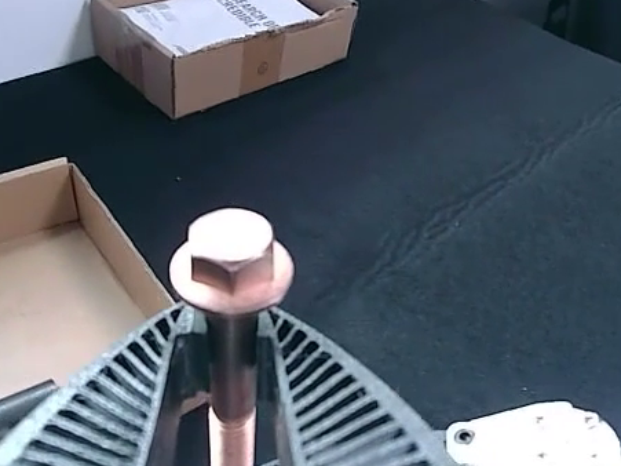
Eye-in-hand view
point [357, 232]-point [306, 342] closer to camera: Point [306, 342]
deeper of point [523, 356] and point [373, 94]: Point [373, 94]
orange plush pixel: No orange plush visible
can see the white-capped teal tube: False
pixel of the copper bolt: [230, 266]
